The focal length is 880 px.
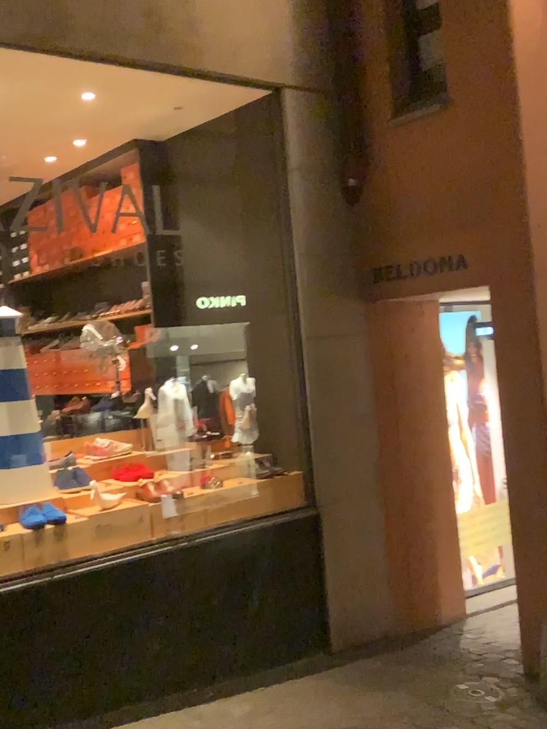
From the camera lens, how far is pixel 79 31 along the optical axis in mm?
4371

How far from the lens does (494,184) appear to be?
4738mm

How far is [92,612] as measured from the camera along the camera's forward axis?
4381 mm

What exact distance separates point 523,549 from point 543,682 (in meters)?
0.68

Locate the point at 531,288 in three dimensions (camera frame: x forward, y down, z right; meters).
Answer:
(4.70, -0.41, 1.39)

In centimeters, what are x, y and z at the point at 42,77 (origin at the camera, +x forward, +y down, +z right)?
(452, -148, -119)

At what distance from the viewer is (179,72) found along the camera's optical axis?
15.4ft

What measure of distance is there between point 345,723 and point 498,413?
1804mm

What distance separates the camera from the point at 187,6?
4.78 metres

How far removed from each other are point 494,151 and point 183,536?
267cm

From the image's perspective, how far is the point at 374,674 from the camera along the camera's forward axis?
15.8ft

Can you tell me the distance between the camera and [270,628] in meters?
5.00

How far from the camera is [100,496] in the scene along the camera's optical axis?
4651 mm

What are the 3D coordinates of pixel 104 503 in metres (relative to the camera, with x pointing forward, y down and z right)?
(4.59, 0.71, -0.87)

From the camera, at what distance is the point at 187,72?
4.72m
